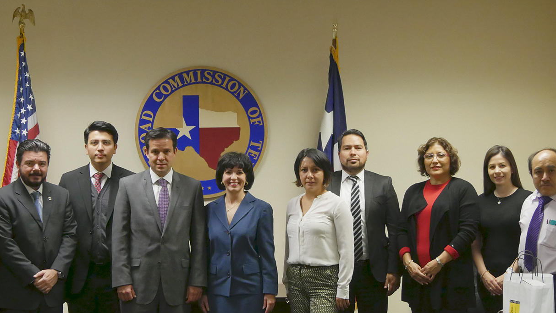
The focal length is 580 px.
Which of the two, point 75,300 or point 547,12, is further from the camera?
point 547,12

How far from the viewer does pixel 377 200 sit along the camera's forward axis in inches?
151

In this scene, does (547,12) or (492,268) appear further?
(547,12)

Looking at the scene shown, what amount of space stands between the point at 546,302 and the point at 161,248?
201cm

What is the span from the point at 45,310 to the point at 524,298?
8.37 feet

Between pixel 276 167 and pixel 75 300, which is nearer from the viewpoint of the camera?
pixel 75 300

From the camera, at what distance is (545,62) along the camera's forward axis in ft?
17.7

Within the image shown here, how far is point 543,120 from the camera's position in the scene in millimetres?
5377

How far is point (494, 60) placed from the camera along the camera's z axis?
5.36 m

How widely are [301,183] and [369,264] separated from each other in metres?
0.69

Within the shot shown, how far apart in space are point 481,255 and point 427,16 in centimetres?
247

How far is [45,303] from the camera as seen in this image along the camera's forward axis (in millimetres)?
3326

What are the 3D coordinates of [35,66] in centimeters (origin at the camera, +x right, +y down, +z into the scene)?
(-214, -80, 505)

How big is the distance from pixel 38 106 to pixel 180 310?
2633mm

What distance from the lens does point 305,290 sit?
3369 mm

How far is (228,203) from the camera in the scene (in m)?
3.56

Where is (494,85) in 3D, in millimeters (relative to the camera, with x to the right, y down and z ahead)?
(1975, -645, 5356)

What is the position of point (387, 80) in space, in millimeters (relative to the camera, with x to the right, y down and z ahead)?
(991, -686, 5288)

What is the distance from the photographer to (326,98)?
5.19 metres

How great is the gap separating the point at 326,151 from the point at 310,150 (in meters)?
1.40

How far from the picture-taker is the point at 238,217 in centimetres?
344
